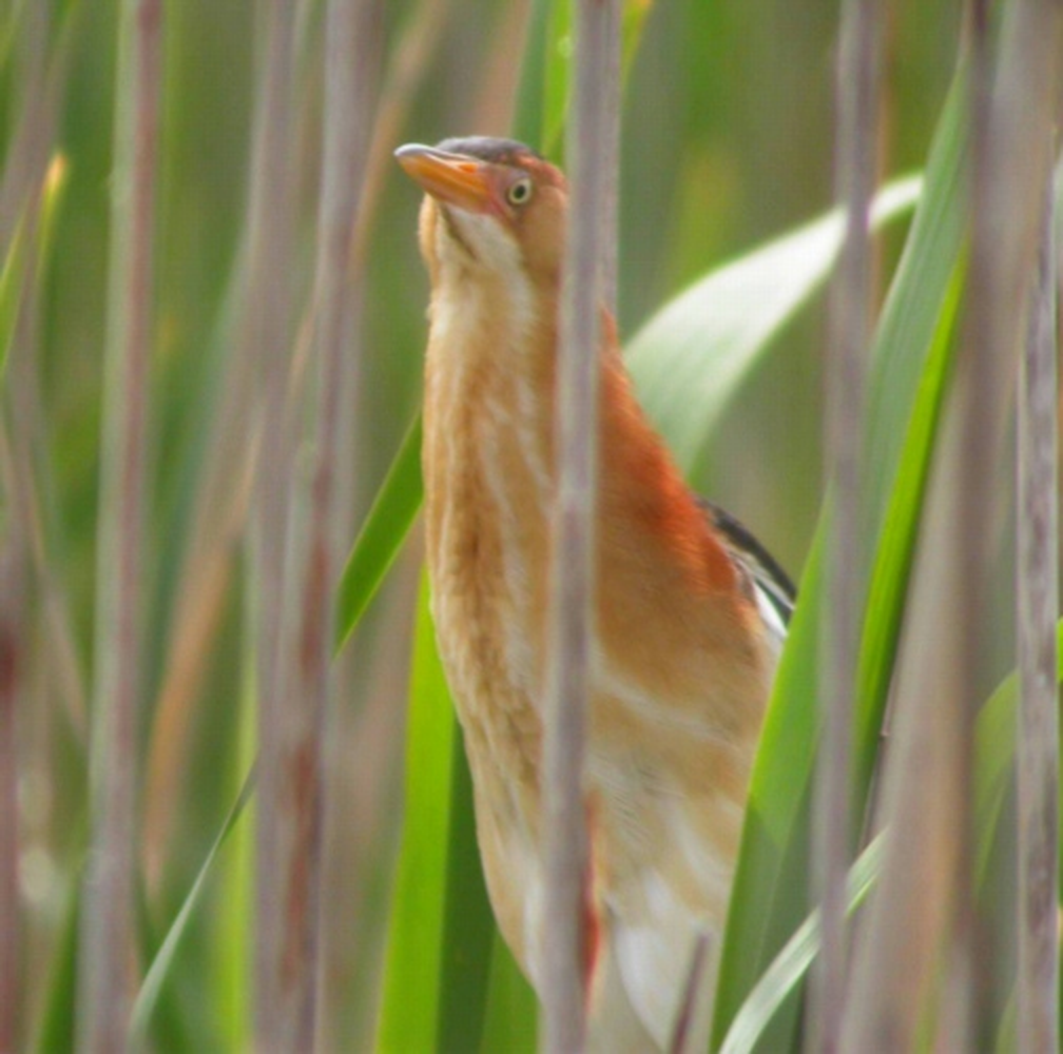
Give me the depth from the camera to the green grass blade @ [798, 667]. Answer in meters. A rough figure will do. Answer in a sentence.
The green grass blade @ [798, 667] is at a depth of 0.83 m.
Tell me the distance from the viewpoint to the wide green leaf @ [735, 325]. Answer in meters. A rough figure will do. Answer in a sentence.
The distance between the camera and the wide green leaf @ [735, 325] comes out to 0.96 m.
